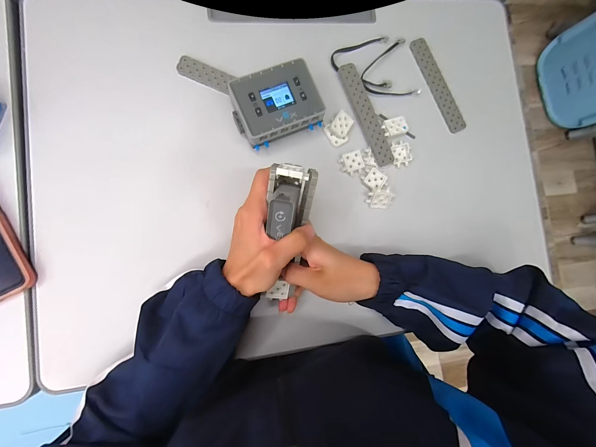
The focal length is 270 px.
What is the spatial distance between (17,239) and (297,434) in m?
0.365

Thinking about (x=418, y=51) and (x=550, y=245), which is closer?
(x=418, y=51)

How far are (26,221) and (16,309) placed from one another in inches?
3.93

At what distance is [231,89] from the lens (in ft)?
1.027

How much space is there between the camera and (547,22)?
1172 mm

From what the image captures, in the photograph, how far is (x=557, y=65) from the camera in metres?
1.133

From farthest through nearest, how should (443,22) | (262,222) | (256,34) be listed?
(443,22)
(256,34)
(262,222)

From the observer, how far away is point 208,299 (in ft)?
0.856

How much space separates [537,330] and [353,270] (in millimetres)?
179

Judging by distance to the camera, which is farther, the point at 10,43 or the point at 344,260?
the point at 10,43

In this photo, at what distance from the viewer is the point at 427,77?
1.298 ft

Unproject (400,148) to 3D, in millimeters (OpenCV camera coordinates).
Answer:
(146, -107, 380)

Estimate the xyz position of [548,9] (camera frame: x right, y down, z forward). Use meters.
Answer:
(1.084, -0.924, 1.151)

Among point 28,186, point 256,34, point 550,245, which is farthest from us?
point 550,245

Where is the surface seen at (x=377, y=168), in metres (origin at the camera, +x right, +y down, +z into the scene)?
(0.110, -0.076, 0.370)

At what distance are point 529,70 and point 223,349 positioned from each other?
1.663 metres

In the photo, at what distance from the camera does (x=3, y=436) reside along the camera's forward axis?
1.716ft

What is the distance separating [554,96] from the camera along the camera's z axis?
1.174 metres

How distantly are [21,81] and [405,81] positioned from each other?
19.46 inches

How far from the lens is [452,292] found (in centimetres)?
26.4

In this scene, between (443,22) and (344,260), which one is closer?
(344,260)

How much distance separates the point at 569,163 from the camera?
117.4cm

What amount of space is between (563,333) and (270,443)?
0.270m
